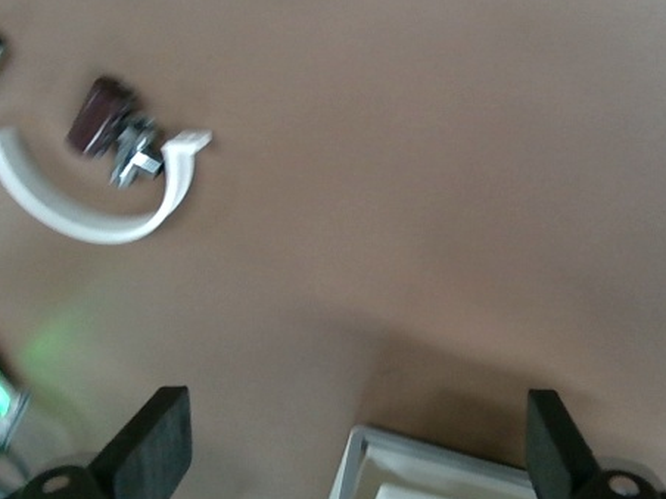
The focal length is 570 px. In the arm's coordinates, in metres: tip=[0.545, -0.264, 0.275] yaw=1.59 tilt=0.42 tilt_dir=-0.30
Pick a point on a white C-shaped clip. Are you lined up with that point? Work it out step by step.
White C-shaped clip: pixel (21, 177)
Going straight down, the gripper lands at: (430, 114)
Gap right in the image ≈ -0.334 m
Gap up in the image ≈ -0.059 m
Image right, in the arm's axes = (cos(yaw), sin(yaw)) = (cos(1.59), sin(1.59)) = (-0.019, 1.000)
Image up, in the arm's axes = (-sin(yaw), cos(yaw)) = (-1.000, -0.019)
Move = gap right × image right + gap up × image up = -0.334 × (-0.019, 1.000) + (-0.059) × (-1.000, -0.019) = (0.065, -0.333) m
New position = tip + move = (0.545, -0.264) + (0.065, -0.333) = (0.610, -0.597) m
Distance to move = √(0.065² + (-0.333)²) = 0.339 m
Lined up (within 0.02 m)? 0.339 ≥ 0.02, so no
